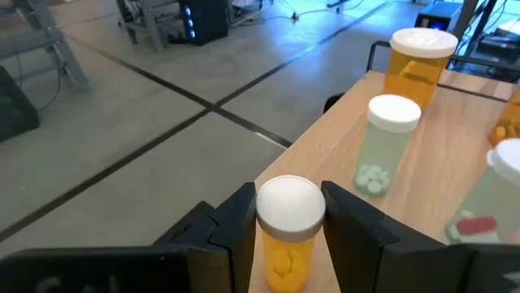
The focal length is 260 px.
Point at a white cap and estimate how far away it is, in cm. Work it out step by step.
Pixel: (289, 198)
Edges: (290, 175), (290, 242)
Size in the image = 242 - 175 = 67 px
Real size: about 2.5 cm
Depth = focal length * real size / size in the image = 260 * 2.5 / 67 = 9.7 cm
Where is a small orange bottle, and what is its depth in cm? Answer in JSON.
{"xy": [506, 129], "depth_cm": 19.0}
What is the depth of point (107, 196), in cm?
136.9
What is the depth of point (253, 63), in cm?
250.1
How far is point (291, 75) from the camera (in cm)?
227.8
